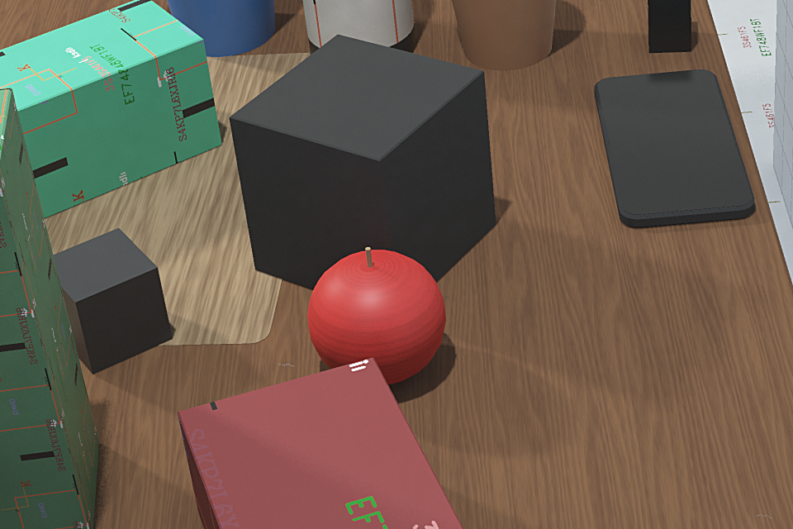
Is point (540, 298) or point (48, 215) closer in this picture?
point (540, 298)

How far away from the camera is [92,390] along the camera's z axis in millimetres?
937

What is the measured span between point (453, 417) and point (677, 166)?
0.23 meters

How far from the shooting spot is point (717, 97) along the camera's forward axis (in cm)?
109.0

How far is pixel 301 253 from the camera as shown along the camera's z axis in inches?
38.45

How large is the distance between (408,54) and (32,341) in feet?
0.96

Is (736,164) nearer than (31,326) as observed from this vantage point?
No

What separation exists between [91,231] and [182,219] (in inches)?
2.01

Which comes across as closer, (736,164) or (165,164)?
(736,164)

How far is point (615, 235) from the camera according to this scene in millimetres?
1003

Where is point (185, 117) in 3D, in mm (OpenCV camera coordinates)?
(-122, -85, 1091)

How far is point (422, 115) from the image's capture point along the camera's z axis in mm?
934

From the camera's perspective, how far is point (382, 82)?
3.164 ft

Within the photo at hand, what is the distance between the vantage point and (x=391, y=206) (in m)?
0.92

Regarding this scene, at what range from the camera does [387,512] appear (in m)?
0.76

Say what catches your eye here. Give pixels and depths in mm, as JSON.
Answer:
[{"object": "block", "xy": [111, 300], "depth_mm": 933}]

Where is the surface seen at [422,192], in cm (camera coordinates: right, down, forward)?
(1.3, -3.6, 94.6)
